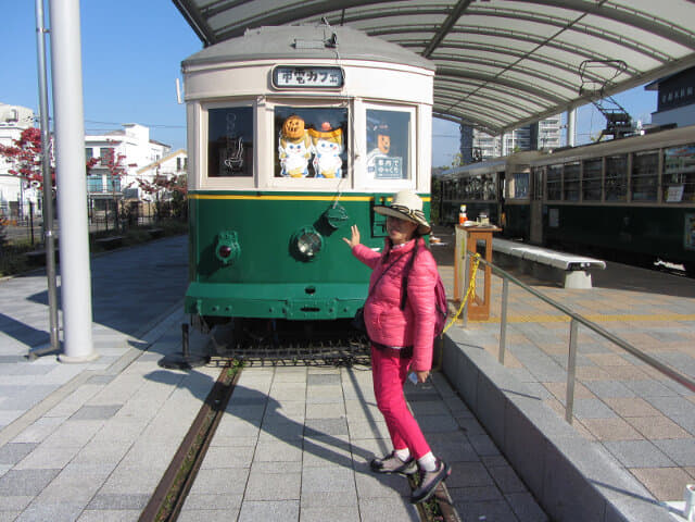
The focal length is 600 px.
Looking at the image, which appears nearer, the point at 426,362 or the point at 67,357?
the point at 426,362

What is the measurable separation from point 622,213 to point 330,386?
9.33m

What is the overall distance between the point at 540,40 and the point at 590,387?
1085cm

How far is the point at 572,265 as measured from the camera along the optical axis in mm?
9406

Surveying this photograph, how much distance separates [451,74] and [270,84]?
41.3 feet

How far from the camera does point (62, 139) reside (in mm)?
5773

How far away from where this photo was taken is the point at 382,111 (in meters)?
5.95

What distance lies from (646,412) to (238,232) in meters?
3.83

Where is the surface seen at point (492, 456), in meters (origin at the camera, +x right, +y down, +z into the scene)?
(0.99, 1.33, 4.07)

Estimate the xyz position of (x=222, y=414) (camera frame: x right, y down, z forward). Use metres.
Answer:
(-1.01, 1.24, 4.80)

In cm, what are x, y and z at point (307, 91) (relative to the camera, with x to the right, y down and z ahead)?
(-38, -162, 572)

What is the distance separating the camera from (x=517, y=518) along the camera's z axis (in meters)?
3.29

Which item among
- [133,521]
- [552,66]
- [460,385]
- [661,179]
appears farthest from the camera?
[552,66]

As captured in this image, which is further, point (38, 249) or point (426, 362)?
point (38, 249)

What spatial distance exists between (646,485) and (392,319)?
166 centimetres

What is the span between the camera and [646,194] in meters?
11.6

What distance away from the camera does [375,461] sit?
12.6ft

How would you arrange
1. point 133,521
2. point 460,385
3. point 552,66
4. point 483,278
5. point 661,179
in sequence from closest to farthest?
point 133,521 < point 460,385 < point 483,278 < point 661,179 < point 552,66

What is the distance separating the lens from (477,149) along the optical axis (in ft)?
88.6

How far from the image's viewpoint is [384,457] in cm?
390

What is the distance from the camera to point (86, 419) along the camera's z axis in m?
4.64

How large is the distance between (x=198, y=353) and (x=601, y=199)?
10.3 metres

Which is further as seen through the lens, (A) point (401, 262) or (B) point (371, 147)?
(B) point (371, 147)
